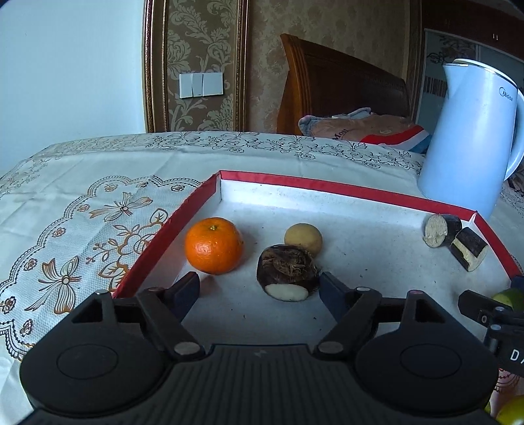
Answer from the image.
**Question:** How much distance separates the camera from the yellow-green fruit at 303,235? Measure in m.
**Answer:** 0.185 metres

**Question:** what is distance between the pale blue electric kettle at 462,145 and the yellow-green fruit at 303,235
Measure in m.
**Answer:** 0.280 metres

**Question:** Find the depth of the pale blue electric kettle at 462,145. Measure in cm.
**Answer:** 24.2 centimetres

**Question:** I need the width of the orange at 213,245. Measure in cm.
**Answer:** 4.1 centimetres

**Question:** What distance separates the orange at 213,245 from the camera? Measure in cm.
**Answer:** 16.0 centimetres

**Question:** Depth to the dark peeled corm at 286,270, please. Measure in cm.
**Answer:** 15.2 centimetres

